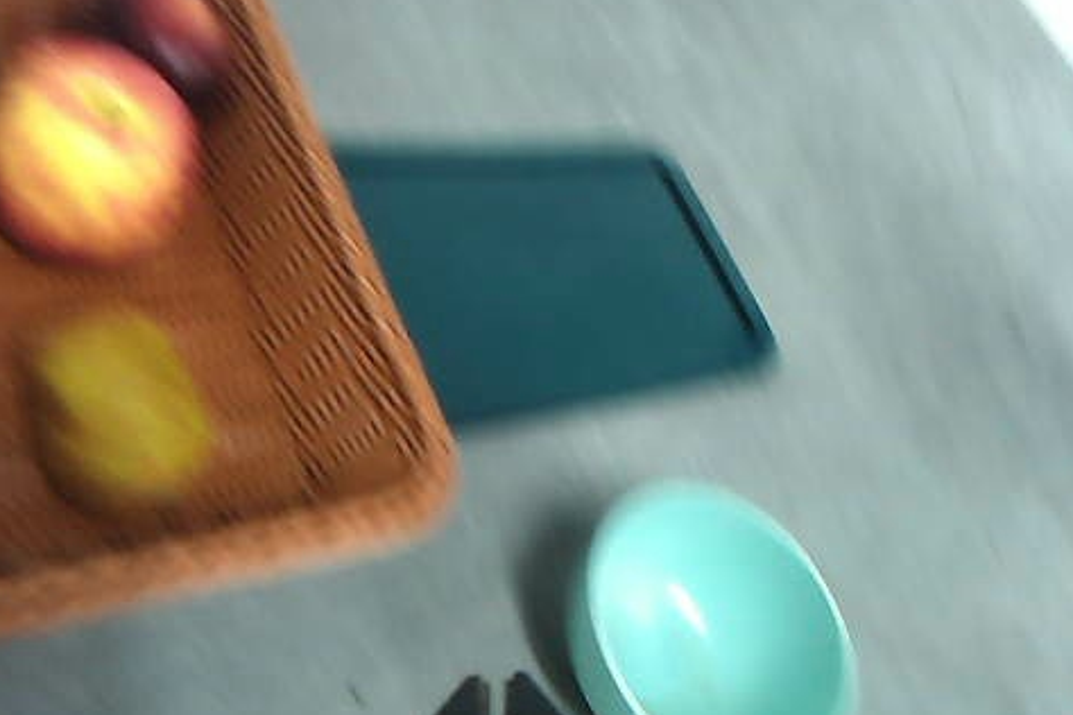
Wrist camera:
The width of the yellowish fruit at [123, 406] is 51 millimeters.
